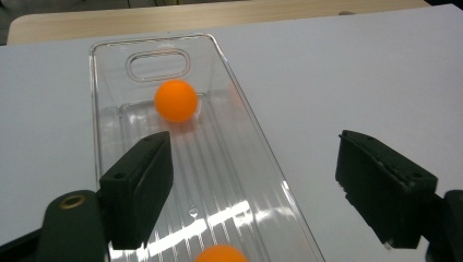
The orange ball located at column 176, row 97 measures 40 mm across.
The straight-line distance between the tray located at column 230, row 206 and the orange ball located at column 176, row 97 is 108 mm.
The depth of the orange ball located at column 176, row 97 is 216 mm.
